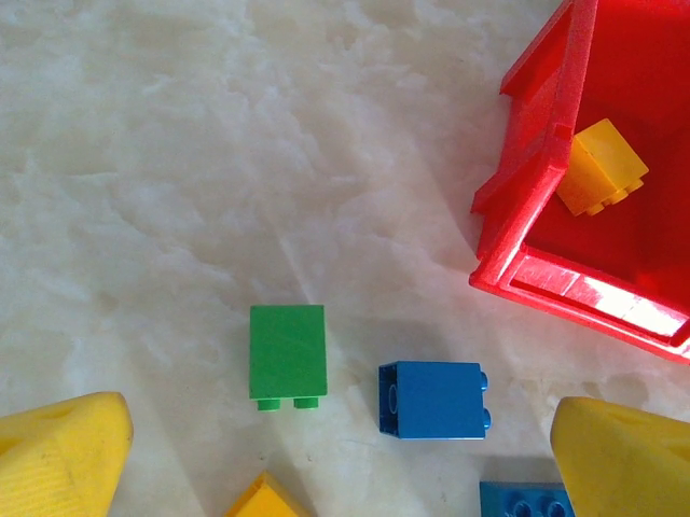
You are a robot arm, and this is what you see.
**Question:** After a horizontal mirror of the image, is the loose blue brick @ [433, 400] found to the left or right of the green brick @ [288, 349]?
**Answer:** left

**Question:** Which way, right or left in the camera view, would the green brick @ [288, 349] need to slide to close the horizontal gap with the loose blue brick @ [433, 400]?
**Answer:** right

